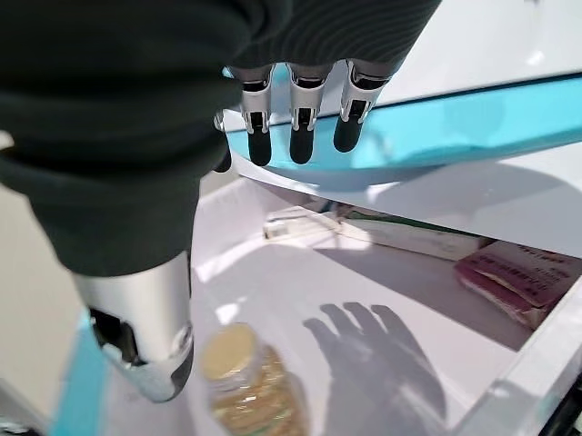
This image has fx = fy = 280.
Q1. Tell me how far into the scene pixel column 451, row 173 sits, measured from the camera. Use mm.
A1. 163mm.

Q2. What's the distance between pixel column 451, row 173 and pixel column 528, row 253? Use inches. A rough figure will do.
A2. 6in.

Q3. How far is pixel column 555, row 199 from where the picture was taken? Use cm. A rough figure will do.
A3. 13cm.

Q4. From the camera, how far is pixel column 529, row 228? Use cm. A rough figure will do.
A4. 14cm.

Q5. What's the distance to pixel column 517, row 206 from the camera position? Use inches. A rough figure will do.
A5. 6in.

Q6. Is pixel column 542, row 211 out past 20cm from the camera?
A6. No.

